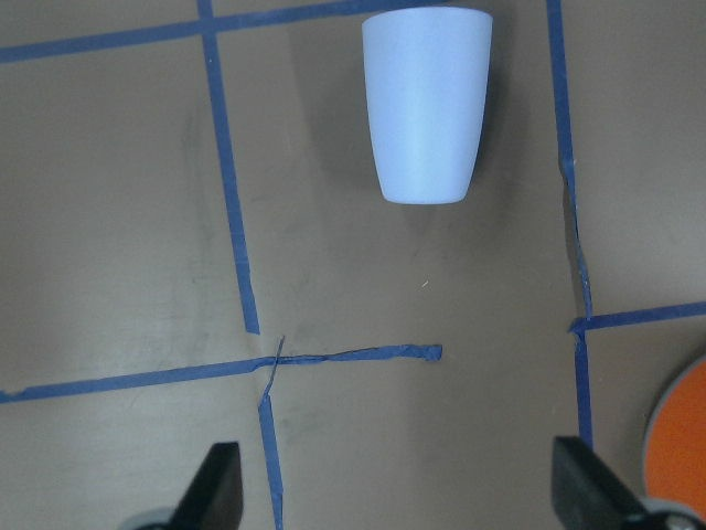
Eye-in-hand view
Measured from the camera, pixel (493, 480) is 40 cm away.
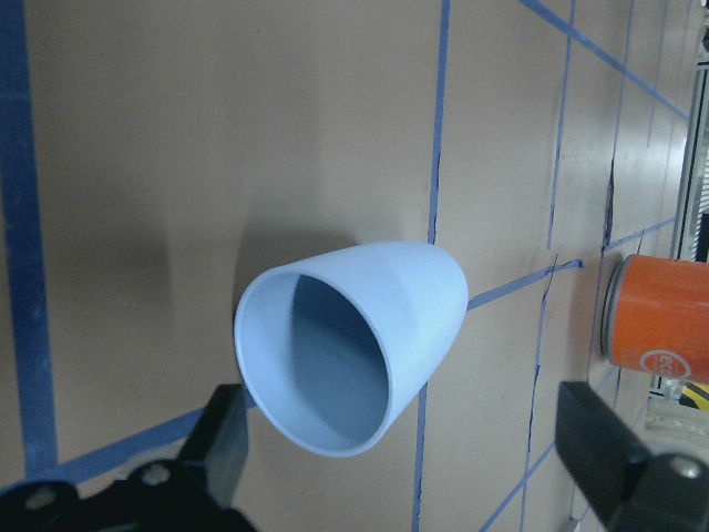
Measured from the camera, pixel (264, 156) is 22 cm away.
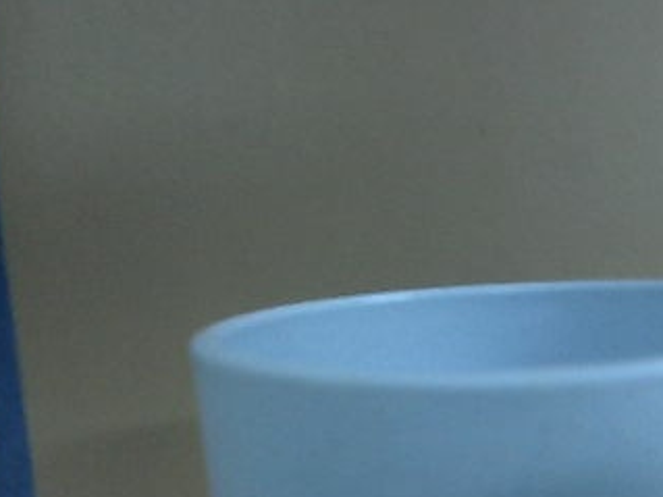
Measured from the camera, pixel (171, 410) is 21 cm away.
